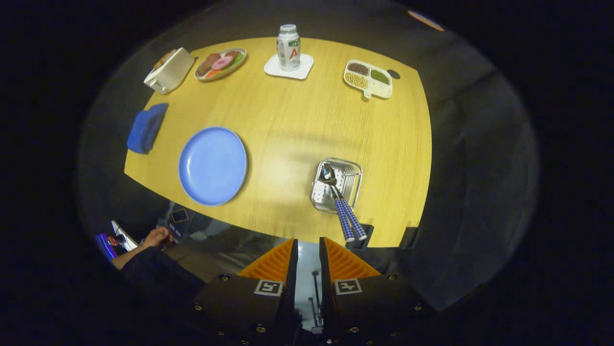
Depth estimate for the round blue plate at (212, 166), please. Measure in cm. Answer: 33.7
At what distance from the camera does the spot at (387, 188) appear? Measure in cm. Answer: 37.3
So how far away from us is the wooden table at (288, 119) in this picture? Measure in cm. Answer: 35.3
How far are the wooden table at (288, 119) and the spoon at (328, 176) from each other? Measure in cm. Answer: 18.3
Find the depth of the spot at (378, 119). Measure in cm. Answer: 36.6
